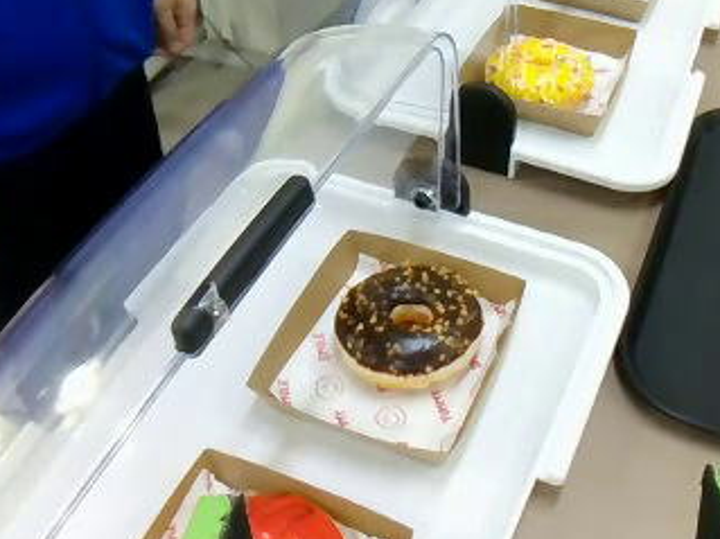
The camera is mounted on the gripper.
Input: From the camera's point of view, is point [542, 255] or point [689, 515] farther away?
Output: point [542, 255]
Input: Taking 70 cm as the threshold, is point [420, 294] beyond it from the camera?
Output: no
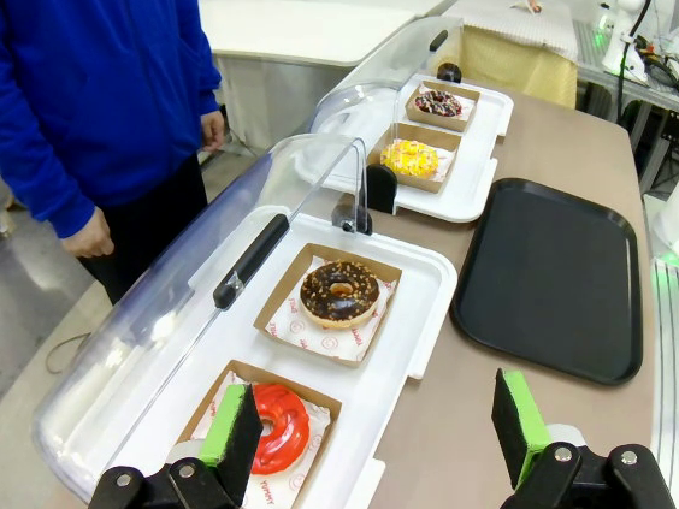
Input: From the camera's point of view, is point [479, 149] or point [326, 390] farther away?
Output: point [479, 149]
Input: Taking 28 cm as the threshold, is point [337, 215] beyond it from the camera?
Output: yes
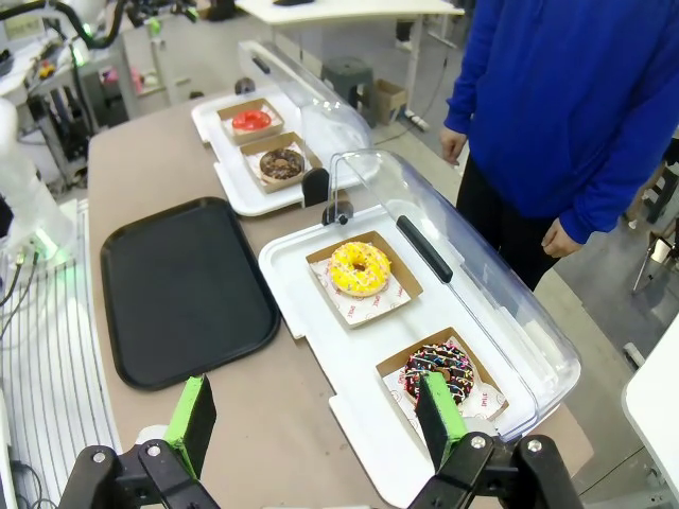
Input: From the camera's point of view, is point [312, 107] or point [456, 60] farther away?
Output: point [456, 60]
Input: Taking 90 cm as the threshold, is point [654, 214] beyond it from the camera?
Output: yes
